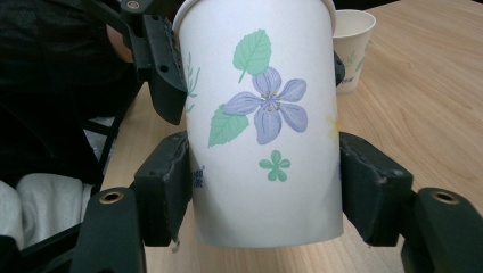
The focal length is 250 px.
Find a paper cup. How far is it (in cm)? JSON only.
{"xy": [256, 56], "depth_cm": 7.7}
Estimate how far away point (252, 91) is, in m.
0.077
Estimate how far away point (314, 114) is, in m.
0.079
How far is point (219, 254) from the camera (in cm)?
20.2
